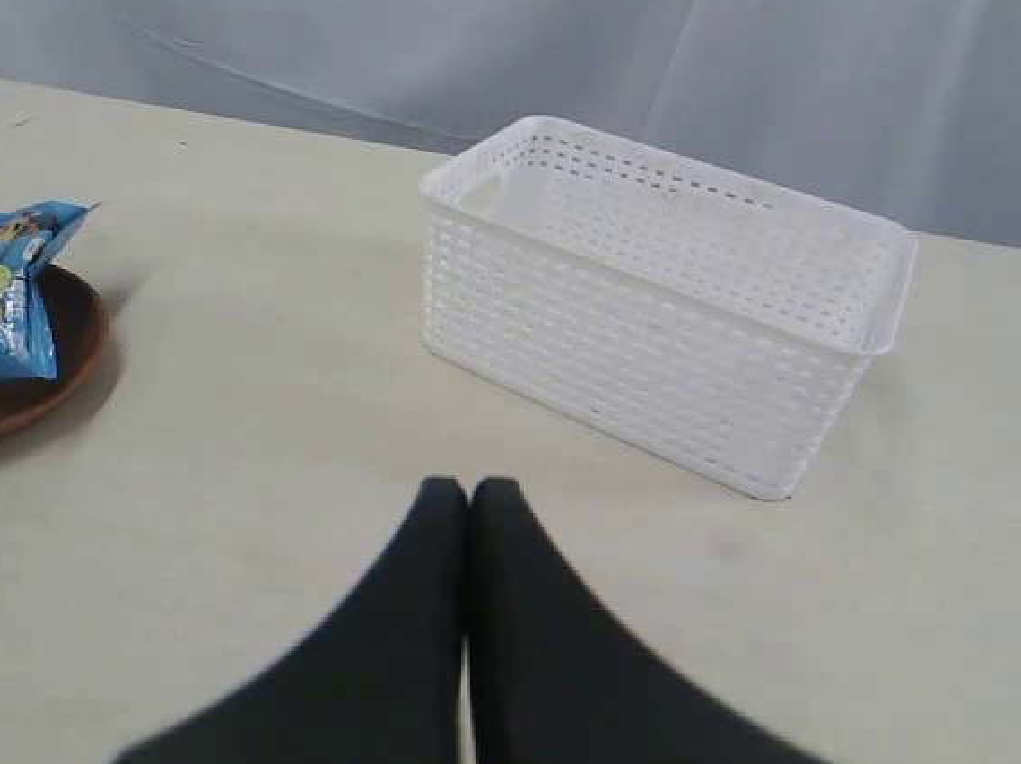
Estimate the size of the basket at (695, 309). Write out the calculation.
Physical size ≈ 19.2 cm
Edges: (430, 237), (864, 371)
Size in pixels = sqrt((864 - 430)^2 + (371 - 237)^2) = 454 px
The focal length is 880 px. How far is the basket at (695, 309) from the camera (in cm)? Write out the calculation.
Depth = focal length * physical size / size in pixels = 880 * 19.2 / 454 = 37.2 cm
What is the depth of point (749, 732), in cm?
6.3
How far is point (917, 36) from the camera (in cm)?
86.8
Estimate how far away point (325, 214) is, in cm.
57.8
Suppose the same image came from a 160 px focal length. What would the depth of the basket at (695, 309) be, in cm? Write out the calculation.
Depth = focal length * physical size / size in pixels = 160 * 19.2 / 454 = 6.8 cm
